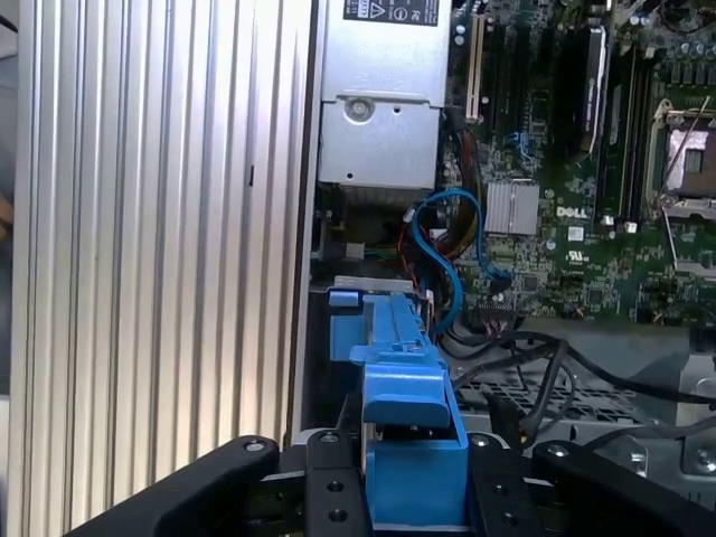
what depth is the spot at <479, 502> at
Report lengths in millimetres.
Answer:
87 millimetres.
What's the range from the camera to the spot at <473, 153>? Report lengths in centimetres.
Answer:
30.8 centimetres.
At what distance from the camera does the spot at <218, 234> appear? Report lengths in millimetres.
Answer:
404 millimetres.
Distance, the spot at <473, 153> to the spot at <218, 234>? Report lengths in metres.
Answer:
0.234 metres.
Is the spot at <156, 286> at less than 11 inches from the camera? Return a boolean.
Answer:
False
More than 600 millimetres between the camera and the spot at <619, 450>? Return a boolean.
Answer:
False
